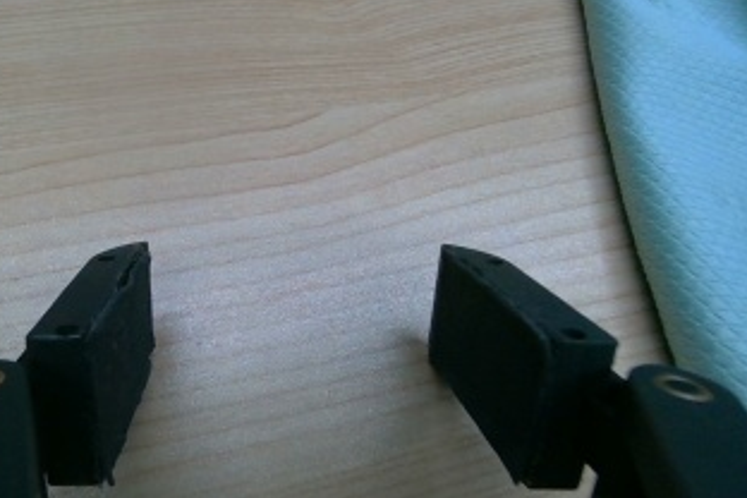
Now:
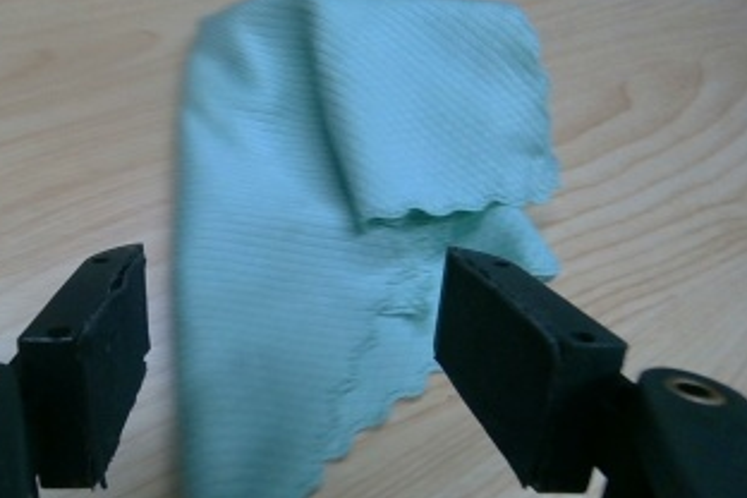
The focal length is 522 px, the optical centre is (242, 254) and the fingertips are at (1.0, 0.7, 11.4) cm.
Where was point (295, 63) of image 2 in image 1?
out of view
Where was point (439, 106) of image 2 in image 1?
out of view
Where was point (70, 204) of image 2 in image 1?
[471, 43]
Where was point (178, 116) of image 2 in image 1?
out of view
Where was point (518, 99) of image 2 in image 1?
out of view
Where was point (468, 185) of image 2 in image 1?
out of view
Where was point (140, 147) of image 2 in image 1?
[535, 1]
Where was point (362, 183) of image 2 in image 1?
out of view
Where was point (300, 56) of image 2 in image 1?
out of view
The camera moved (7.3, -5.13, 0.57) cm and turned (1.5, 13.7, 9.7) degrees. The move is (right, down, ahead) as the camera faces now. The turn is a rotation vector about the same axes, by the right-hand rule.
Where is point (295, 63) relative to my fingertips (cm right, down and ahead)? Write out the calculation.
Match in image 1: out of view, so can't triangulate
Depth by eye: about 18.0 cm
Right of the camera = (x - centre x) * depth / focal length = (295 - 242) * 18.0 / 522 = 1.8 cm
Down from the camera = (y - centre y) * depth / focal length = (63 - 254) * 18.0 / 522 = -6.6 cm
Offset = (right, down, depth) - fingertips = (1.8, -6.6, 18.0) - (1.0, 0.7, 11.4) = (0.8, -7.3, 6.6) cm
Between the fingers? no
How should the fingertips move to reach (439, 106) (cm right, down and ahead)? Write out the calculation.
Match in image 1: out of view, so can't triangulate
Depth by eye: about 17.2 cm
Right of the camera = (x - centre x) * depth / focal length = (439 - 242) * 17.2 / 522 = 6.5 cm
Down from the camera = (y - centre y) * depth / focal length = (106 - 254) * 17.2 / 522 = -4.9 cm
Offset = (right, down, depth) - fingertips = (6.5, -4.9, 17.2) - (1.0, 0.7, 11.4) = (5.5, -5.6, 5.8) cm
Between the fingers? no
